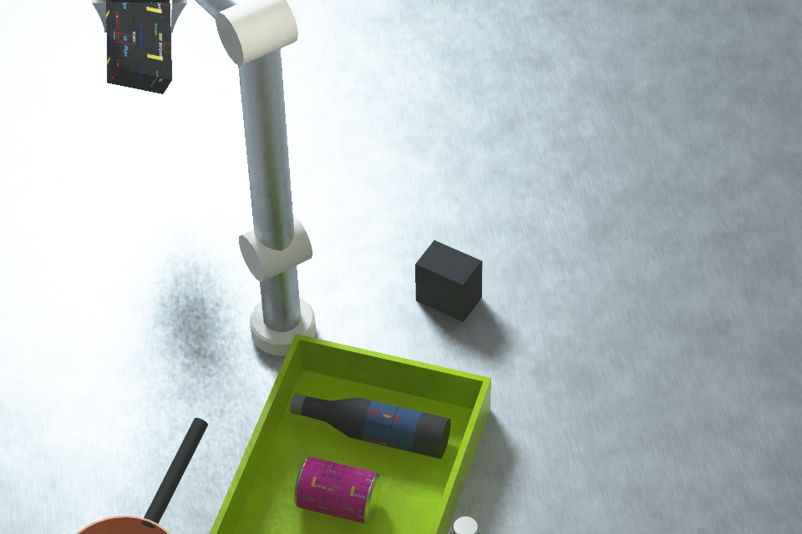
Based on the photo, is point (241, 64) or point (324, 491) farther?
point (324, 491)

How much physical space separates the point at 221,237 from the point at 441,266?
38.4 cm

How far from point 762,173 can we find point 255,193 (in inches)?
35.94

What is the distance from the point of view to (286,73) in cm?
384.3

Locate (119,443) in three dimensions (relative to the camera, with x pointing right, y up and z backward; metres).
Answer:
(-0.413, -0.259, -3.346)

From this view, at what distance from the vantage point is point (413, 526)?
10.619 ft

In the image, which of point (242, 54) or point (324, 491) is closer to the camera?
point (242, 54)

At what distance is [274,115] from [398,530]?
62.0cm

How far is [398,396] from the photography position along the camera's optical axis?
3388 mm

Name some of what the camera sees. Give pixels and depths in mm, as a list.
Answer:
- box (449, 280): 3426 mm

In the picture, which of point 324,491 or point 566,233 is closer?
point 324,491

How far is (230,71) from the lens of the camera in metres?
3.848

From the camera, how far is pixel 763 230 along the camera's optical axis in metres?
3.591

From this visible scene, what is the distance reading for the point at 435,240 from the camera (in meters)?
3.474

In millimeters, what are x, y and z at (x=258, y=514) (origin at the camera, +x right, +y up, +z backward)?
(-203, -353, -3255)

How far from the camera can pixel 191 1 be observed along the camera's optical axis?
3964mm

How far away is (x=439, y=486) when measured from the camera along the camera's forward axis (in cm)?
328.1

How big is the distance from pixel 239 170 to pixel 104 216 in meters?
0.232
